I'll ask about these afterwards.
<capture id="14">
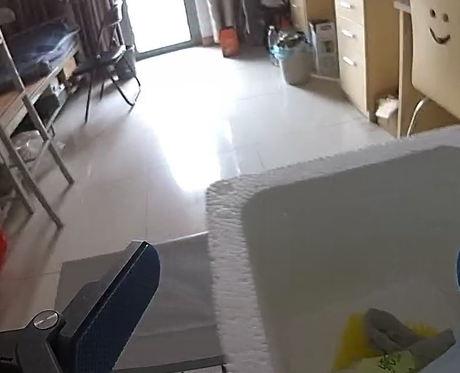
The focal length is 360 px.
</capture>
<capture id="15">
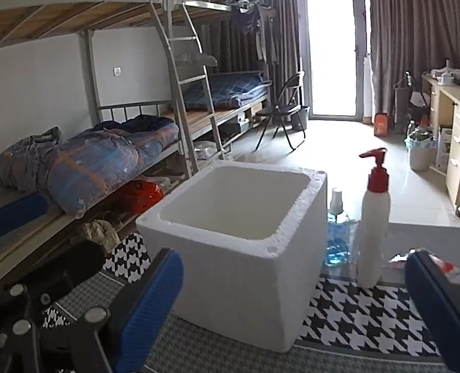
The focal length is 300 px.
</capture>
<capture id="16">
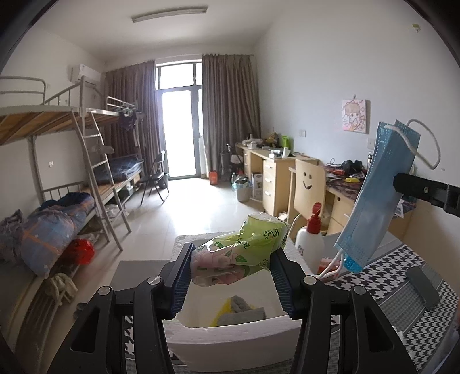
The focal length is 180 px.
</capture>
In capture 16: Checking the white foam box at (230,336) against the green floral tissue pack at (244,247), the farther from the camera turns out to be the white foam box.
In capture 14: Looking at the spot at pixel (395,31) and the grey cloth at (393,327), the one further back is the spot at pixel (395,31).
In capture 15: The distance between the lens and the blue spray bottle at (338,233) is 41 centimetres.
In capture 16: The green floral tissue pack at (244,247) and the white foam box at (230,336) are 10 centimetres apart.
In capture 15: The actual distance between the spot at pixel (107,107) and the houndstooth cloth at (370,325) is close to 268 centimetres.
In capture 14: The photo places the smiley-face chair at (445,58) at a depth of 96 centimetres.
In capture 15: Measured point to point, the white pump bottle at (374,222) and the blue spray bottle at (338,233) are 8 centimetres apart.
